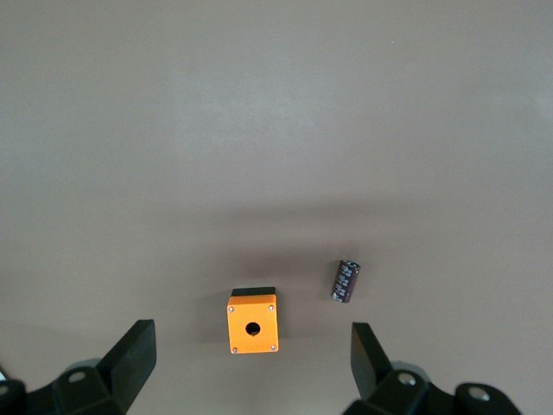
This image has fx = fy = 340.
Identify the one closer to the camera: the surface at column 33, row 358 or the surface at column 524, row 53.
Options: the surface at column 33, row 358 | the surface at column 524, row 53
the surface at column 524, row 53
How far away does the surface at column 392, row 79 sit from the point where this was shot?
Options: 0.495m | 1.762m | 0.934m
0.495m
Tell me the distance from the viewpoint to the surface at column 79, row 121.
Options: 0.342m | 0.501m
0.501m
Quick one: depth of the surface at column 353, row 251?
Options: 0.143m | 0.278m | 0.538m | 0.074m
0.538m
Judging from the image, how far is the surface at column 79, row 121 from the surface at column 392, row 79?
Options: 0.311m | 0.474m
0.474m
Using depth, how far is the surface at column 33, row 358 from the surface at column 353, row 251?
Options: 0.911m | 0.357m | 0.571m | 1.455m
0.571m
depth of the surface at column 483, row 247
Options: 0.213m | 0.339m | 0.539m
0.539m
